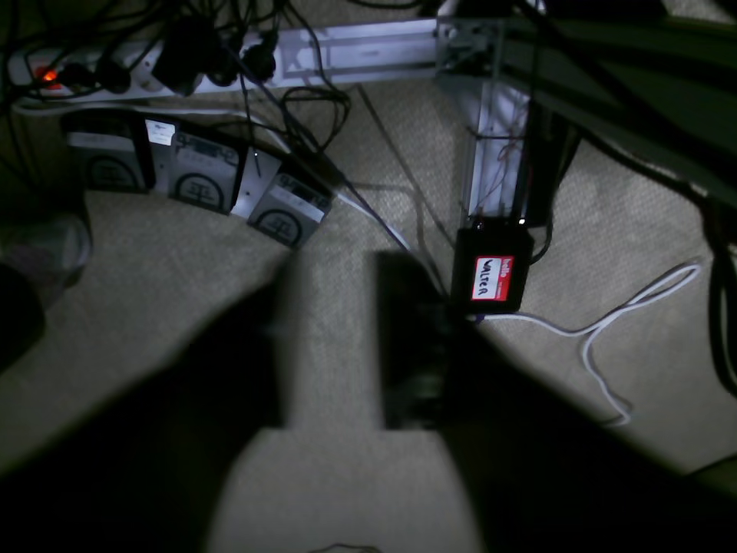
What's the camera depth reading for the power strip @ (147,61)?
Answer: about 444mm
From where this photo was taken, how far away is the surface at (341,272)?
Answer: about 710mm
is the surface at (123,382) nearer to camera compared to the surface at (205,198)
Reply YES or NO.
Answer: NO
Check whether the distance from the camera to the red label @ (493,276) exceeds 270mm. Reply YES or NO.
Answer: YES
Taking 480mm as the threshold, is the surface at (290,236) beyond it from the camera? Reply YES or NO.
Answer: YES
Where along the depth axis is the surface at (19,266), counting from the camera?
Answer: about 587mm
